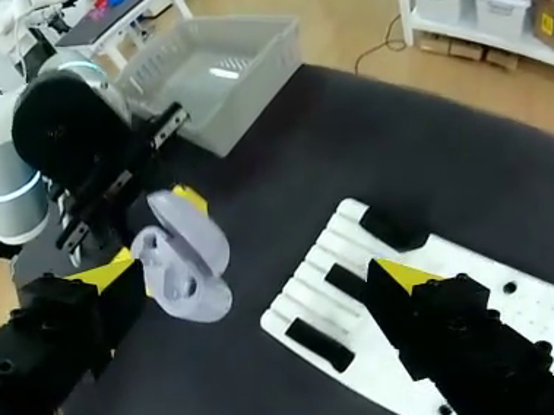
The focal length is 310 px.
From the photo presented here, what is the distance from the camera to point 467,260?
248 mm

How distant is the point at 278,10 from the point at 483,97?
171.0cm

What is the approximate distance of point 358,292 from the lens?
25.8 centimetres

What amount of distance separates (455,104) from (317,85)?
0.669 ft

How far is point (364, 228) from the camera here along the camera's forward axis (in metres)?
0.282

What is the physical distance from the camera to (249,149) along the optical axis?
418 mm

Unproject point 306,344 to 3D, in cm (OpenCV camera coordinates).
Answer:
(2.5, 11.9, 24.7)

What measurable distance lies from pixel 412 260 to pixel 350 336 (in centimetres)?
9.0

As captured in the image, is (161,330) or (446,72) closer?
(161,330)

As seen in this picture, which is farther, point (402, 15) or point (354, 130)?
point (402, 15)

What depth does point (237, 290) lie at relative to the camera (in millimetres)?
326

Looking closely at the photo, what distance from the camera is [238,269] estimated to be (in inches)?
13.30

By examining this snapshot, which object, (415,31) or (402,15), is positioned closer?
(402,15)

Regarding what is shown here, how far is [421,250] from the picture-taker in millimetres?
271

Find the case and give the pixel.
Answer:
(184,252)

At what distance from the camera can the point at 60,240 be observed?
0.180 meters

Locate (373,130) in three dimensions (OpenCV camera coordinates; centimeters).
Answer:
(12.0, -9.2, 36.1)

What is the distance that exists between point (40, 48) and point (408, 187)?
192.1 cm
